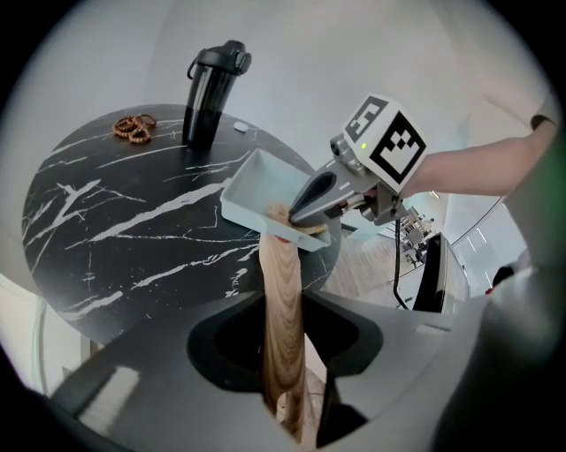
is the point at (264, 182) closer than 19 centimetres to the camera no
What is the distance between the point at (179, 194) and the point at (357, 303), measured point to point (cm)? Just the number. 22.2
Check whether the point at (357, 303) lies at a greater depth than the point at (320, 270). no
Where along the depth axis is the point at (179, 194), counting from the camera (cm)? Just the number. 15.2
